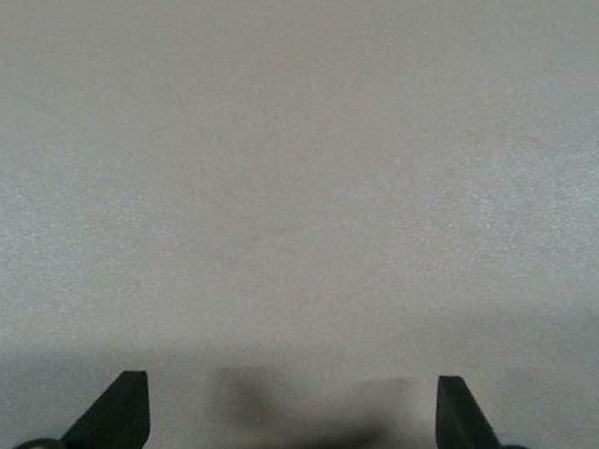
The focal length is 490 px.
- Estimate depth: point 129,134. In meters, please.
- 0.194 metres.
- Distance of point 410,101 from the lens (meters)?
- 0.187 metres.
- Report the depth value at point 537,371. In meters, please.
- 0.170 metres.
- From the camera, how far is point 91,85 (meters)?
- 0.198 metres.
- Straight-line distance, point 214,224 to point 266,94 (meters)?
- 0.055 metres.
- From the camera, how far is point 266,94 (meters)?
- 0.192 metres.
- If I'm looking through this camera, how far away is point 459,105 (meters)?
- 0.185 metres.
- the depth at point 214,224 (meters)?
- 0.186 metres.
